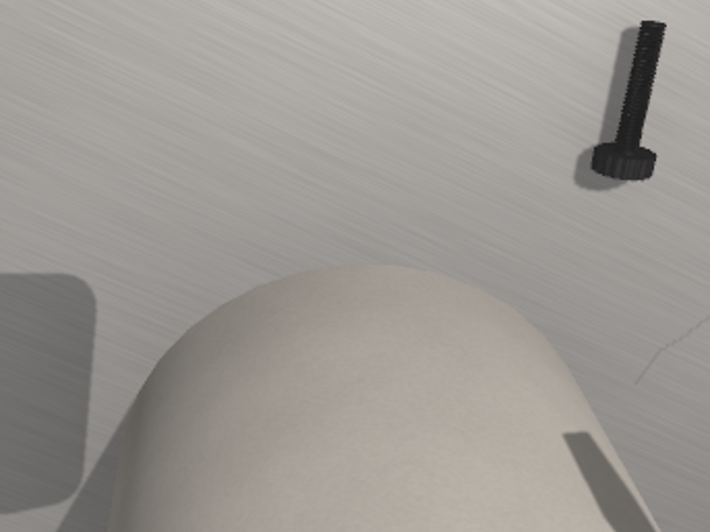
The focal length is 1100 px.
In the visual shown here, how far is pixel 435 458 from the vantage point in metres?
0.135

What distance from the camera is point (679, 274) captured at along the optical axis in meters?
0.196

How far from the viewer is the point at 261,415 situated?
15.0 centimetres

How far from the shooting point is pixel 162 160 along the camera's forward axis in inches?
7.02

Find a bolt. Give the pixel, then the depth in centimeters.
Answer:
(634,112), 17.7 centimeters

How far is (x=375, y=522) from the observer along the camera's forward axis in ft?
0.403

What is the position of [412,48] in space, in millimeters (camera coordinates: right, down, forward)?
(9, -34, 176)

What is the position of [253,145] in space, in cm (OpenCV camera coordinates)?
(-1.7, -1.9, 17.9)

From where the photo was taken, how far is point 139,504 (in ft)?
0.504

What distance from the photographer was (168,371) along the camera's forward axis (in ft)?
0.602

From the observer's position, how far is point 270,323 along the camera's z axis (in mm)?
174
